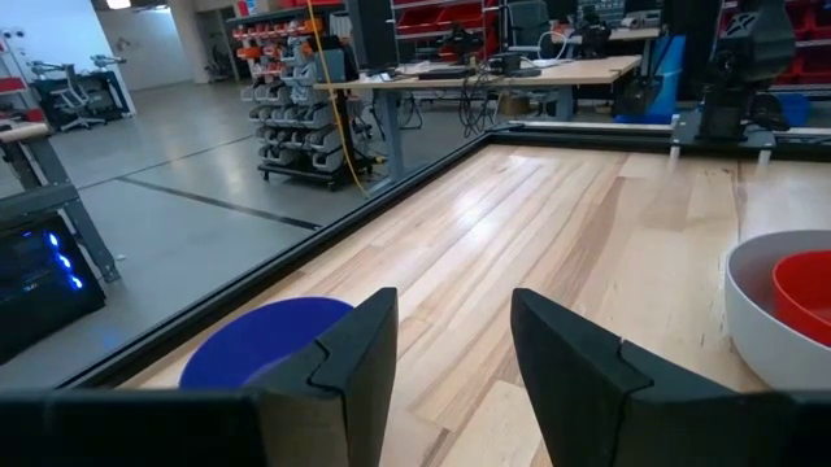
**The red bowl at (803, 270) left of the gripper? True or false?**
False

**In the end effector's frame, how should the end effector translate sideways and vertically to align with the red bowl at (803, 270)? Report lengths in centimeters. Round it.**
26 right; 7 down

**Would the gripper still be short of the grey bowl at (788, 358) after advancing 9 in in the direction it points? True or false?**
False

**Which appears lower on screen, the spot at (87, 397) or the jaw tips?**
The spot at (87, 397)

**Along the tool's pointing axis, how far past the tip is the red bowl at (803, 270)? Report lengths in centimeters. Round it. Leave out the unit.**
18

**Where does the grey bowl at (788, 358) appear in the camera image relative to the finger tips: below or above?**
Below

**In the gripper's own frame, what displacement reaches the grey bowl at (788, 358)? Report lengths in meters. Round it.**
0.19 right; 0.09 down; 0.10 forward

